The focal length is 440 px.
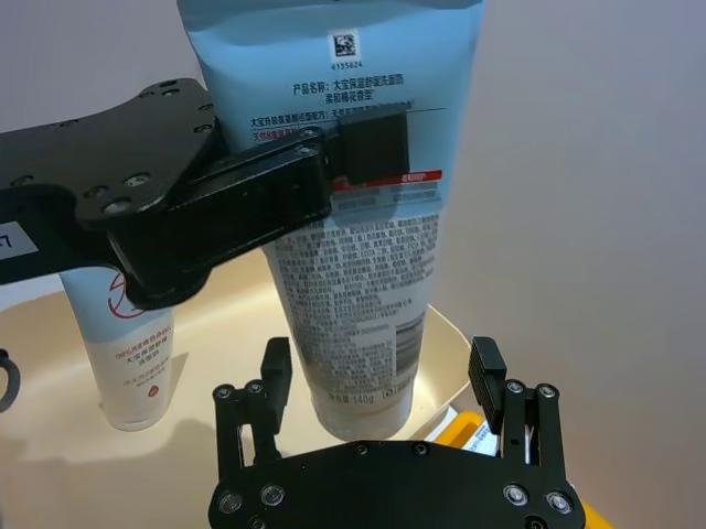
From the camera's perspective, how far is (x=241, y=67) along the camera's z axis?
98 millimetres

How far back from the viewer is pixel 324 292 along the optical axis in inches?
5.63

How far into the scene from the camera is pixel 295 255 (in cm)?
13.4

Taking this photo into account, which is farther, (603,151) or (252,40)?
(603,151)

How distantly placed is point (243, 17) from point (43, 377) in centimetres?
37.5

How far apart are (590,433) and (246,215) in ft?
1.17

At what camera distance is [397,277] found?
152 millimetres

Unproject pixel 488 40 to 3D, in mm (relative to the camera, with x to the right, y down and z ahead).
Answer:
(100, -168, 322)

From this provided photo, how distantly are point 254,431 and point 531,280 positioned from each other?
0.953 ft

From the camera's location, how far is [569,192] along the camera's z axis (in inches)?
12.26

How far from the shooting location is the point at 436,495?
0.09 m

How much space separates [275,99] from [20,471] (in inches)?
13.65

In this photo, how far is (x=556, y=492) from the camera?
0.09 m

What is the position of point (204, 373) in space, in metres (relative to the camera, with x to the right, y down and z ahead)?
(-0.139, 0.101, 0.401)

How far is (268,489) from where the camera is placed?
95mm

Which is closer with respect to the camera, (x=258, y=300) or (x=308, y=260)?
(x=308, y=260)

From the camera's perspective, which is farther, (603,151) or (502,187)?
(502,187)

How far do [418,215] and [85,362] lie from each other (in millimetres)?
352

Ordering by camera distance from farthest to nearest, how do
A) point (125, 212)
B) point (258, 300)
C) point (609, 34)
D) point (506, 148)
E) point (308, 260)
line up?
1. point (258, 300)
2. point (506, 148)
3. point (609, 34)
4. point (308, 260)
5. point (125, 212)

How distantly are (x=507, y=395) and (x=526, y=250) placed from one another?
9.59 inches

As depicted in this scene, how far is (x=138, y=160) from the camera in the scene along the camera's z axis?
114 mm

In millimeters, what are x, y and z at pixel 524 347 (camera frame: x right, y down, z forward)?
(146, 72, 373)

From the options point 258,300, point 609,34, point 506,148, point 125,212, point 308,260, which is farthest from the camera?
point 258,300
